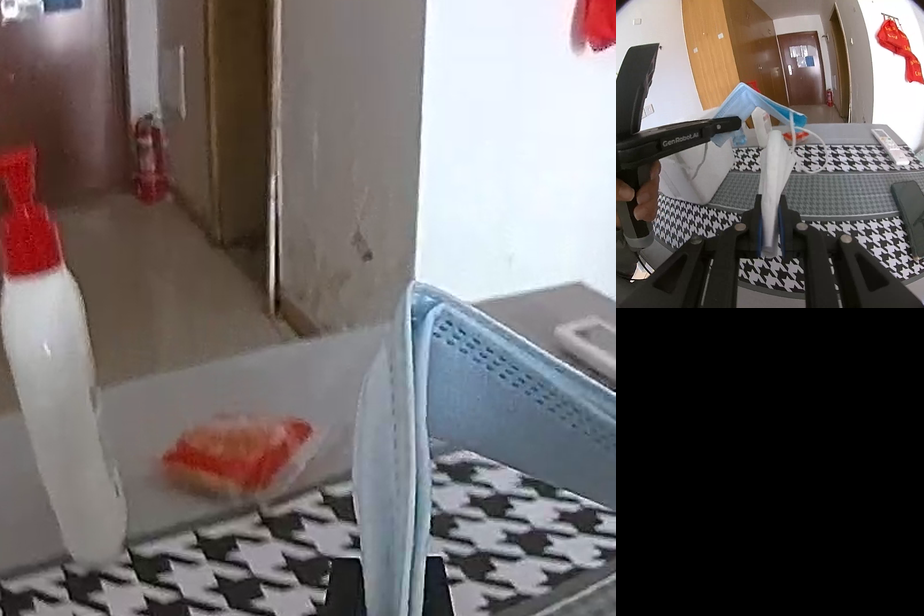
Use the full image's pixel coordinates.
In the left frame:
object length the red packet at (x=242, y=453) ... 8.1 centimetres
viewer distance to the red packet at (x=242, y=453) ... 37.6 centimetres
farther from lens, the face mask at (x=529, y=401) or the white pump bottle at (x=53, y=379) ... the white pump bottle
